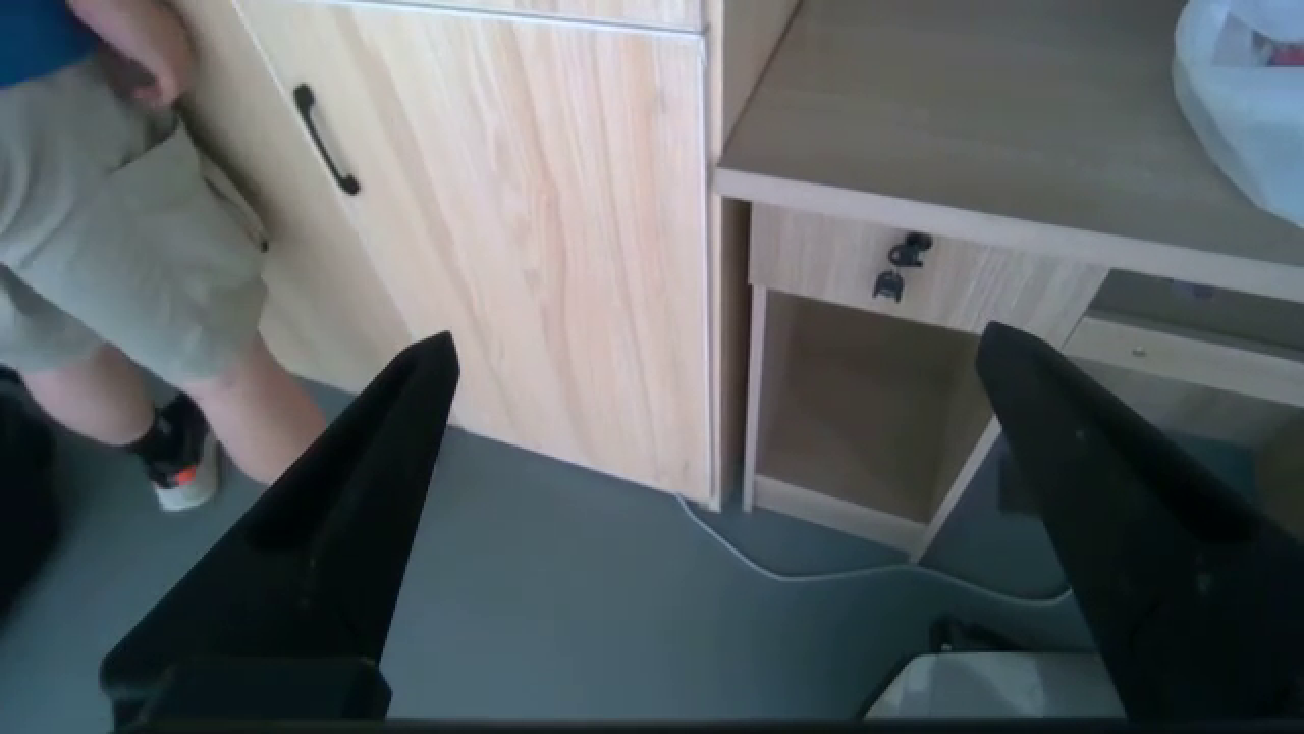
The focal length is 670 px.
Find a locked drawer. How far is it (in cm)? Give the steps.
Pixel: (926, 278)
Opposite edges: (753, 245), (1083, 309)
Size in pixels = √((1083 − 753)² + (309 − 245)²) = 336 px
Real size ≈ 28.2 cm
Distance = focal length × real size / size in pixels = 670 × 28.2 / 336 = 56.2 cm
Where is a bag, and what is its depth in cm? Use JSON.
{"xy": [1237, 72], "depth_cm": 47.2}
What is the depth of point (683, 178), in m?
0.575
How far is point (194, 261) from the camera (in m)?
0.723
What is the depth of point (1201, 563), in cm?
7.7
